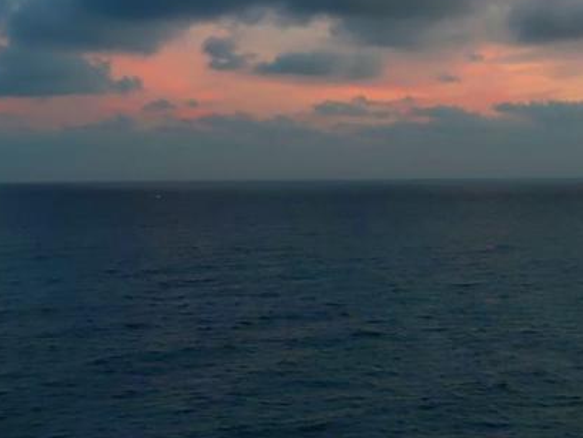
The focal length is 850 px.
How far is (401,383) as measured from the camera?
185ft

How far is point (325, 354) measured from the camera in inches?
2521

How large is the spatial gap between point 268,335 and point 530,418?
26.1m

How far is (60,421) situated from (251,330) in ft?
92.1

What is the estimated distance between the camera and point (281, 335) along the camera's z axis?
231ft

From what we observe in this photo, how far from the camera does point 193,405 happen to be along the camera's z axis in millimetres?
50459

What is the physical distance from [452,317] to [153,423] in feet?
130

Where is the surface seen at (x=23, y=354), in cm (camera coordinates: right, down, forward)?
(-2016, 1024, 6135)

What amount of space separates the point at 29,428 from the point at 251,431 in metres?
12.2

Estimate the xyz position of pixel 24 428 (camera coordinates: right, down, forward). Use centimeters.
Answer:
(-1464, 1155, 4473)

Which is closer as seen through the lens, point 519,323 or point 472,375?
point 472,375

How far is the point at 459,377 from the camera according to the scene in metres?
57.9

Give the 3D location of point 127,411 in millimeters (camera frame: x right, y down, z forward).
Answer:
(-9729, 11386, 48814)

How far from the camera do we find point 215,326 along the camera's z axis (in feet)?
245

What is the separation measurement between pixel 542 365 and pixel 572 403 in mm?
8982

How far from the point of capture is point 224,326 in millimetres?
74655

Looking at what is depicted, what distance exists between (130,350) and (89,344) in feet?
12.9

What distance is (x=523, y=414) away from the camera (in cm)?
5006

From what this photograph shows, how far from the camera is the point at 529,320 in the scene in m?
78.7
